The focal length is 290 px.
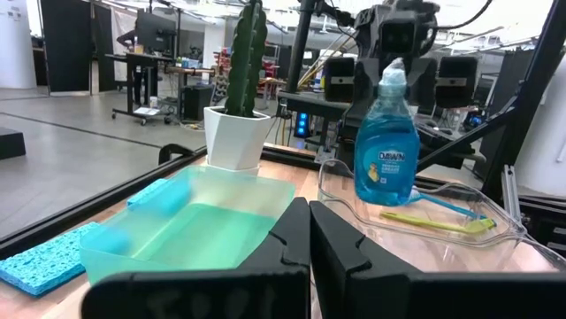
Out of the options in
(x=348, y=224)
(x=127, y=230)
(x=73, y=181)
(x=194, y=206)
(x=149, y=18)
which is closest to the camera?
(x=348, y=224)

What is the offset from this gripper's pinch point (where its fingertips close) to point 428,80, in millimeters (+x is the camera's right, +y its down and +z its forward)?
(169, -122, 248)

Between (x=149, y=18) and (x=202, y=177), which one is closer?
(x=202, y=177)

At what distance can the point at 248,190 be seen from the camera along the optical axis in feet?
1.64

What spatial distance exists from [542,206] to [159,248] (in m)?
0.86

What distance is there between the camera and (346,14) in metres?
1.00

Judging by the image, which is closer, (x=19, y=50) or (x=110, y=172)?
(x=110, y=172)

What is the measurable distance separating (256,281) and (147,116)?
411.1cm

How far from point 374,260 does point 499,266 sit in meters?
0.50

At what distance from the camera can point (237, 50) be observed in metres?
0.56

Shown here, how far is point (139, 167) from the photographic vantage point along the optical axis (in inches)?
99.56

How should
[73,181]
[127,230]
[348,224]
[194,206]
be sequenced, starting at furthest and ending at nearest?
[73,181]
[194,206]
[127,230]
[348,224]

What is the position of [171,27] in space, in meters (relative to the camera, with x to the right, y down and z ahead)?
(-1.495, -1.755, 3.714)

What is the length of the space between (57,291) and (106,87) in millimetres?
5173

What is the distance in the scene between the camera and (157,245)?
1.259 feet

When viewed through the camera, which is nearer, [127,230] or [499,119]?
[127,230]

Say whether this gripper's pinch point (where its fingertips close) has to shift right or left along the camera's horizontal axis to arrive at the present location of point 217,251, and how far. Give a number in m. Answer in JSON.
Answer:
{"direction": "left", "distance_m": 0.105}

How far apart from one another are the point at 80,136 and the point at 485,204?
3535mm

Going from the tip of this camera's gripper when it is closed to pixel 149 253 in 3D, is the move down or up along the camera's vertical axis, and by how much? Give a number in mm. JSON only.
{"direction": "down", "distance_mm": 100}

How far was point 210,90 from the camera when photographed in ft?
13.29

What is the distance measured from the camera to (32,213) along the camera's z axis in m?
1.75

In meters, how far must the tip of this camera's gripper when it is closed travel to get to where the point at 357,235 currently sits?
0.04

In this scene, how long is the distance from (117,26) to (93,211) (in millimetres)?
4885

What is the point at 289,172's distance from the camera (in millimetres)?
733

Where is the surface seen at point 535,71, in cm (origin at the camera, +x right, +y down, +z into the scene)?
(53.4, -19.4, 60.5)

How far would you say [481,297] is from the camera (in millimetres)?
37

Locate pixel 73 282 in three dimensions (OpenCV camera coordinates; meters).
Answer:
(-0.226, 0.128, 0.302)
